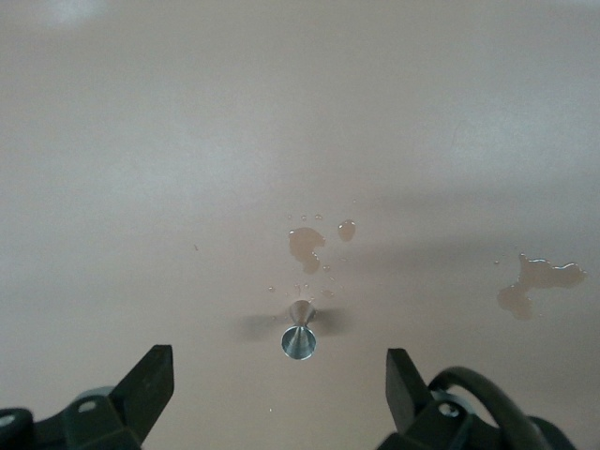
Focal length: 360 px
1. Let me know the depth of the spot at pixel 570,216.
(A) 91.0 cm (B) 35.7 cm (C) 57.0 cm (D) 145.3 cm
(C)
2. Tell me how far into the scene the spot at pixel 282,219 sits, measured from the camera.
(A) 88.7 cm (B) 38.3 cm (C) 58.3 cm
(C)
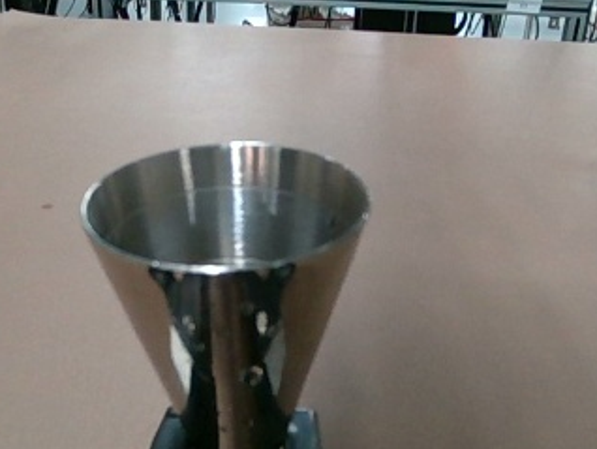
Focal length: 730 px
3. Let me know the depth of the spot at pixel 571,322.
(A) 412.4 cm (B) 42.8 cm (C) 193.9 cm (D) 91.1 cm
(B)
4. Tell me how far into the scene the jigger @ 224,248 sits, measured from the camera.
(A) 14.2 cm (B) 67.6 cm (C) 30.9 cm
(A)
